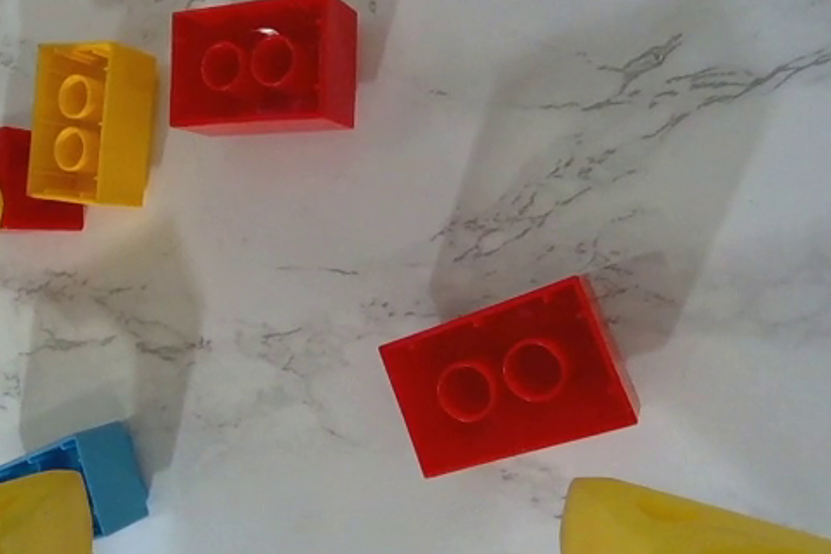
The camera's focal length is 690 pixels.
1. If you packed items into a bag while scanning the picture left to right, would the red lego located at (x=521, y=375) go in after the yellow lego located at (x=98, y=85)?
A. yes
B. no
A
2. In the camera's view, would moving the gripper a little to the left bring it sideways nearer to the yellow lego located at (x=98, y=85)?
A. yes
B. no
A
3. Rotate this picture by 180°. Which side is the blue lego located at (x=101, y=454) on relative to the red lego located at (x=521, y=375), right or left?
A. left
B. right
B
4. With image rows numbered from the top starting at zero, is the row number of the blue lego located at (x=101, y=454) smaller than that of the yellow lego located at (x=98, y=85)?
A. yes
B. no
B
